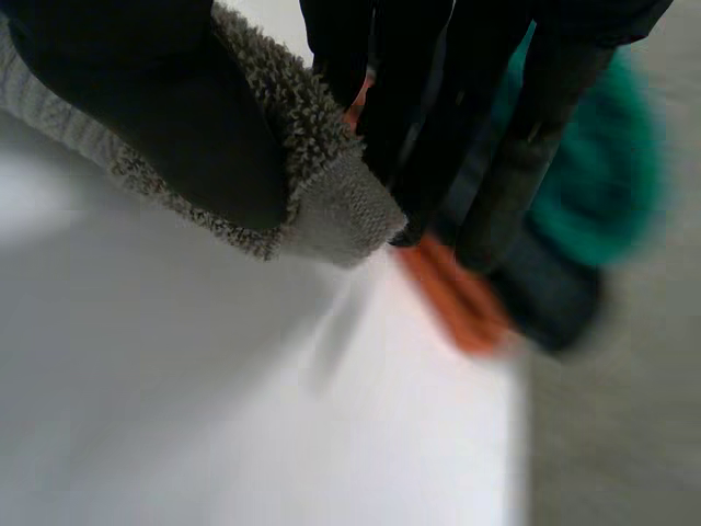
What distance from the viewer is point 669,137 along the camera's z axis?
0.553 m

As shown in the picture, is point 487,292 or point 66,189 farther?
point 487,292

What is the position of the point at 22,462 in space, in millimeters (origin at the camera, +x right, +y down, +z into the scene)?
(-80, 50, 106)

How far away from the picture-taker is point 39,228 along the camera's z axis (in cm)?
13.5

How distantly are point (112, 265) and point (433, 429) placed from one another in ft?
0.559

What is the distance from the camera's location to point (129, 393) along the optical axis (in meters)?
0.130

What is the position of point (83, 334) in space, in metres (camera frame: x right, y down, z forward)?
(-0.079, 0.023, 0.129)

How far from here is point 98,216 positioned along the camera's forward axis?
0.151m

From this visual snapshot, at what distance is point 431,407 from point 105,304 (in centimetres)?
16.7

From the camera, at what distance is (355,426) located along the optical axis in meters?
0.187

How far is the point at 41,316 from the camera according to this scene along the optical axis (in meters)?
0.124

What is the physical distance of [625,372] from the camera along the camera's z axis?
29.29 inches

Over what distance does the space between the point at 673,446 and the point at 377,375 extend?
2.853ft

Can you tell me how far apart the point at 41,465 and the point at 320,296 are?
127mm

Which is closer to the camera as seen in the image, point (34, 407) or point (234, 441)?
point (34, 407)

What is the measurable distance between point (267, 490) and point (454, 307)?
158 millimetres

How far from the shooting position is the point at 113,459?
11.9 centimetres

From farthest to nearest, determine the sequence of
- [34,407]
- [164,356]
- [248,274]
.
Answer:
[248,274] → [164,356] → [34,407]

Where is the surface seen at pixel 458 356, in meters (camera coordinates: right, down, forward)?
(0.070, 0.061, 0.272)

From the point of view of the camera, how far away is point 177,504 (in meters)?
0.125

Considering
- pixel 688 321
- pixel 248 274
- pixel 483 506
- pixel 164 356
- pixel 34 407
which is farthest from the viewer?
pixel 688 321

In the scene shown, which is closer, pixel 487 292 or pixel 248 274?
pixel 248 274

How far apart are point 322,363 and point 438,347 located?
9.5 centimetres
